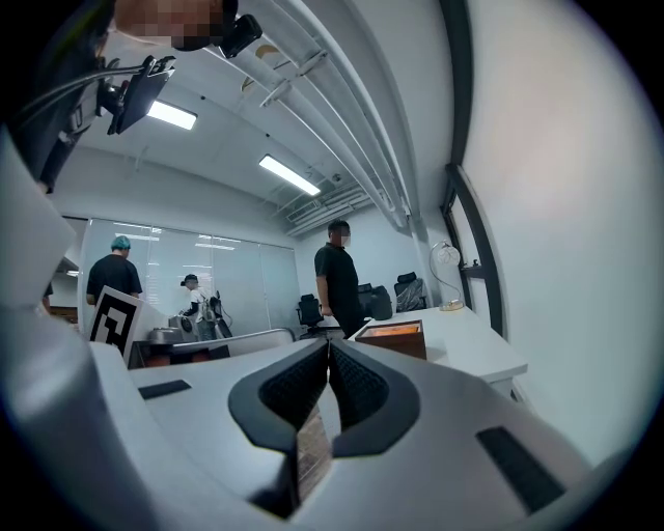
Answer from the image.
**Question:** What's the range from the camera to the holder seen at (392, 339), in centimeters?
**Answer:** 40.1

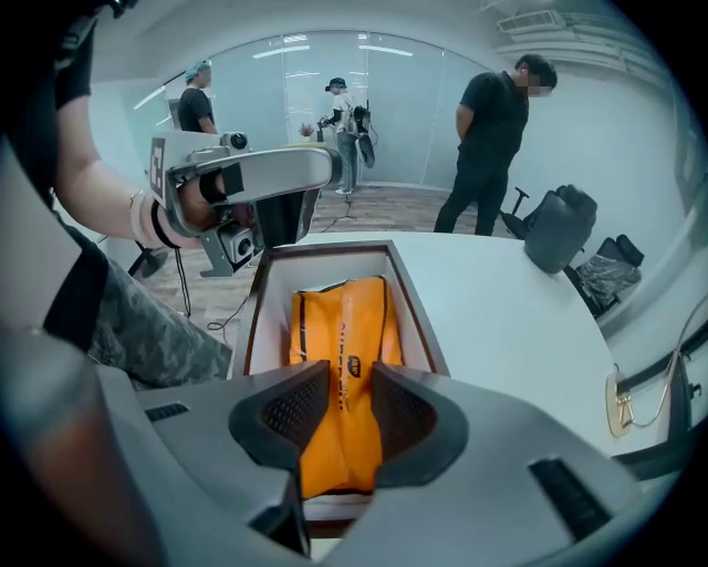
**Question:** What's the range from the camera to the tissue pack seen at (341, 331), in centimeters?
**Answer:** 11.3

